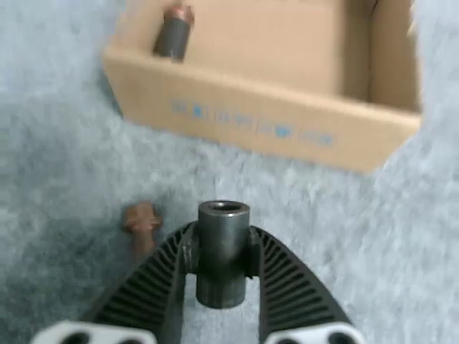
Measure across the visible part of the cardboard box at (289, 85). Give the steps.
Actual size ~ 15.3 cm
Edges: (111, 85), (417, 85)
Size in the image = 417 - 111 = 306 px
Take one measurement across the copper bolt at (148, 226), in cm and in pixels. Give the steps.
Actual size ~ 1.5 cm
Edges: (132, 233), (161, 222)
Size in the image = sqrt((161 - 132)**2 + (233 - 222)**2) = 31 px
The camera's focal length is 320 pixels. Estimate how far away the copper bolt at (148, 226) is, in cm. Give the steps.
Depth = focal length * actual size / size in the image = 320 * 1.5 / 31 = 15.5 cm
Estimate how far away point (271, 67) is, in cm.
22.0
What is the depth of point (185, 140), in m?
0.189
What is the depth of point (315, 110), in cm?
14.8
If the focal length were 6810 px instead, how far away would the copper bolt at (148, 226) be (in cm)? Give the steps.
Depth = focal length * actual size / size in the image = 6810 * 1.5 / 31 = 329.5 cm
